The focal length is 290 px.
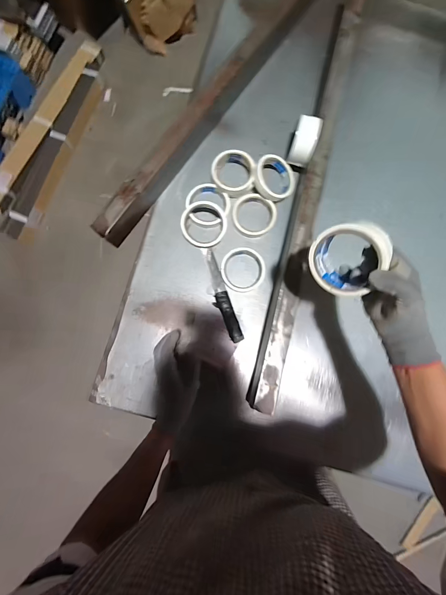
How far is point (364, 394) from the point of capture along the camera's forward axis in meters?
0.578

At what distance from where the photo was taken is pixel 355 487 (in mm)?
774

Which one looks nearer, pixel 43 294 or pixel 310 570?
pixel 310 570

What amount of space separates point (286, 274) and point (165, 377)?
0.282 meters

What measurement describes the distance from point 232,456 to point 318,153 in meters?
0.609

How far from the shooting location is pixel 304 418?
572mm

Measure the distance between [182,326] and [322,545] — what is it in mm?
405

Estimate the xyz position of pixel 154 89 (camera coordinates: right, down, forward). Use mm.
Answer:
(-330, -1006, 1391)

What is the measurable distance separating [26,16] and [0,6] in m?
0.086

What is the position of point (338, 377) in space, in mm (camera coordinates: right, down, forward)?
(241, 167, 600)

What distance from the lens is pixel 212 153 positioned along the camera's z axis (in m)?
0.642

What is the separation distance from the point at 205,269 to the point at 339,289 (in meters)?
0.292

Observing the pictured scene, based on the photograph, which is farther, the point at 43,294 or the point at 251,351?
the point at 43,294

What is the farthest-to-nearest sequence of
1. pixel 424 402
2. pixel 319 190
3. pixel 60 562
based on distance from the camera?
pixel 319 190 > pixel 424 402 > pixel 60 562

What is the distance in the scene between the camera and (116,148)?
137.3 centimetres

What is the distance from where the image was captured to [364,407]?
22.68 inches

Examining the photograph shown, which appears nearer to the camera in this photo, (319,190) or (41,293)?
(319,190)

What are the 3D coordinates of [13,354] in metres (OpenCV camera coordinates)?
(-0.840, 0.227, 1.154)

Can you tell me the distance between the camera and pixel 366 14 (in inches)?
27.18

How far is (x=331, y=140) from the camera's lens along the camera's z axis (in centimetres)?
56.1

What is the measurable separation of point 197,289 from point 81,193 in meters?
1.047

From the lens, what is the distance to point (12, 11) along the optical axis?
3.782 ft

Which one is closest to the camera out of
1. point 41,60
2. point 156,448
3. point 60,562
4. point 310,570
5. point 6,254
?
point 310,570
